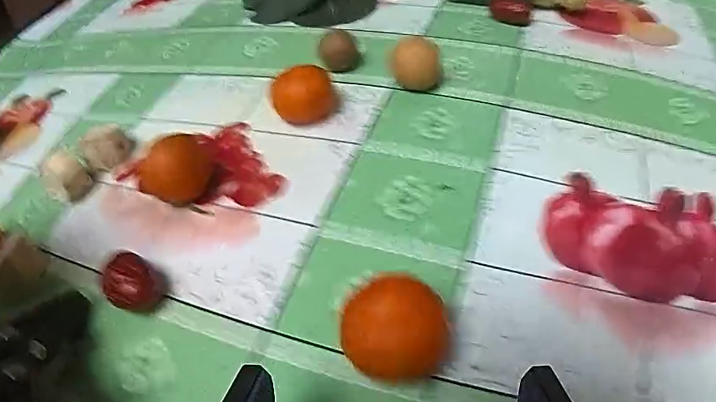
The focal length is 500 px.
> If y grows downward from the top of the photo, does the red fruit at pixel (x=566, y=217) have a smaller y than the small orange at pixel (x=394, y=334)?
Yes
> Would sliding the small orange at pixel (x=394, y=334) a little leftward in the image bring it nearer to the red fruit at pixel (x=566, y=217)?
No
> Which is nearer to bumping into the bottom border of the picture: the red fruit at pixel (x=566, y=217) or the small orange at pixel (x=394, y=334)?
The small orange
> Would you be wrong to say the red fruit at pixel (x=566, y=217) is in neither the centre nor the right of the picture?
Yes
